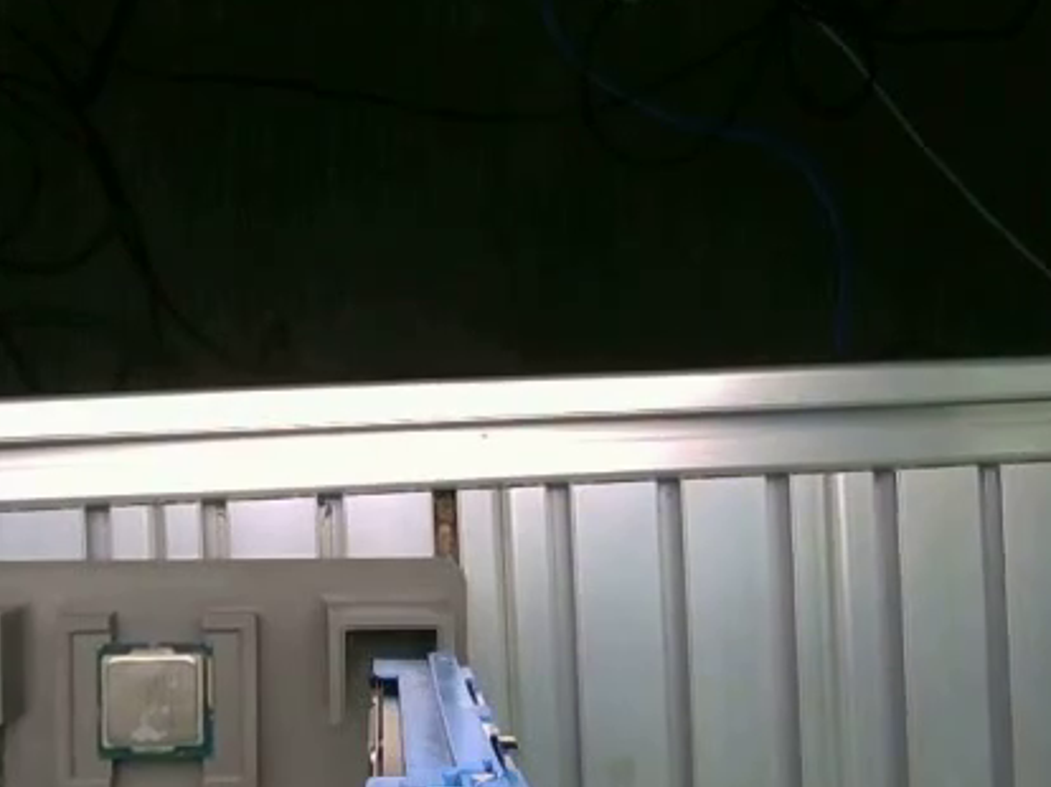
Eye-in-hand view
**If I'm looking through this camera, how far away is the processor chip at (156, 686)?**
It's about 324 millimeters away.

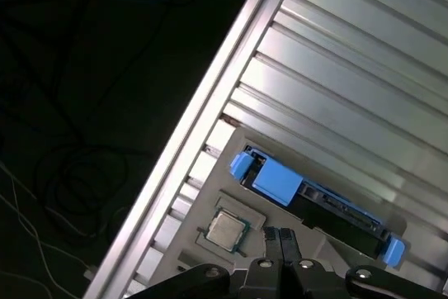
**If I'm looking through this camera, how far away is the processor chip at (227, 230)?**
It's about 338 millimeters away.

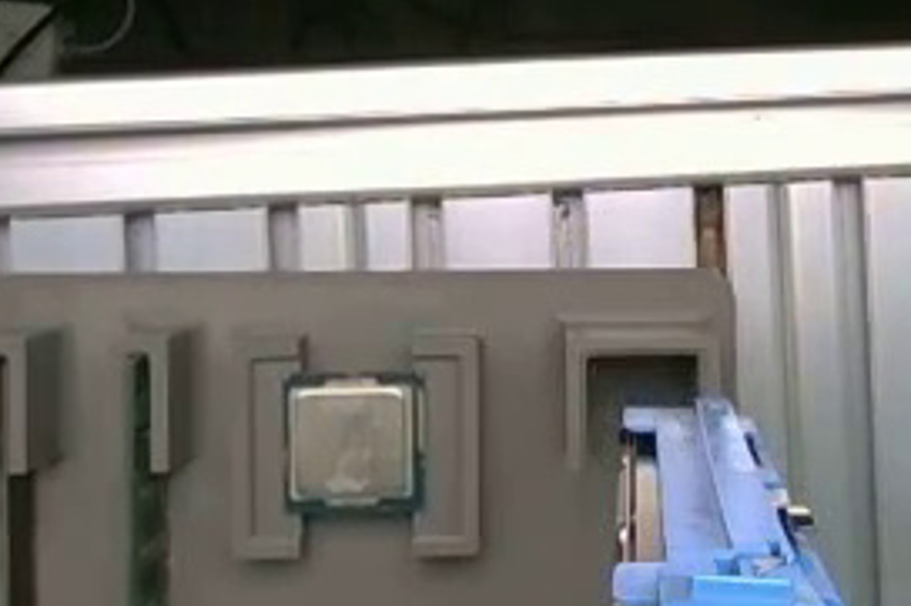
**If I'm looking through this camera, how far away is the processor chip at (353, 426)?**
It's about 351 millimeters away.

